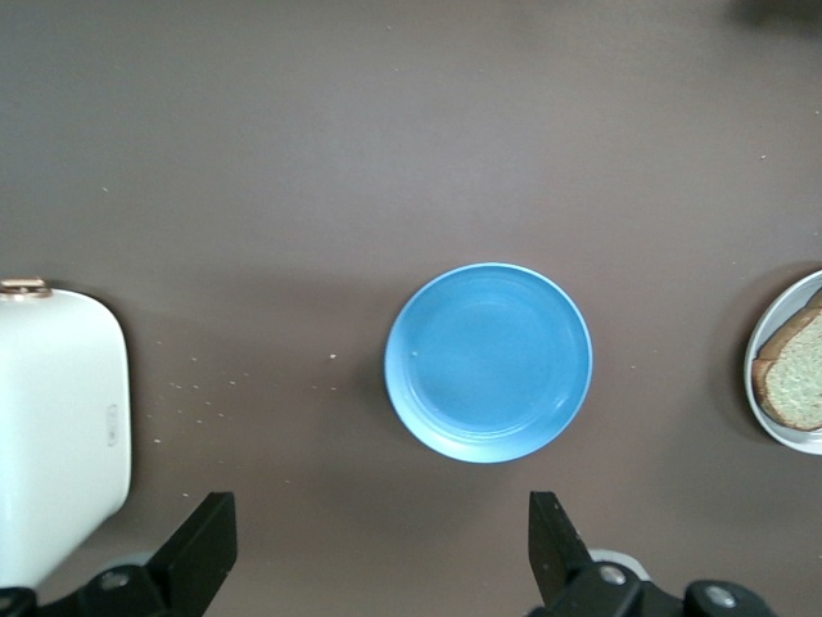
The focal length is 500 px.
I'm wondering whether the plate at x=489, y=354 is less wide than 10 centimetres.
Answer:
no
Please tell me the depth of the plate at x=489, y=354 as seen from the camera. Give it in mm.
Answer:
The depth is 492 millimetres.
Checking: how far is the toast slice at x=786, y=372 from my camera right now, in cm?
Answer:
Somewhere near 49.6 centimetres.
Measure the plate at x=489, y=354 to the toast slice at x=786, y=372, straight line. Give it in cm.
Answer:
Looks like 30.0 centimetres.
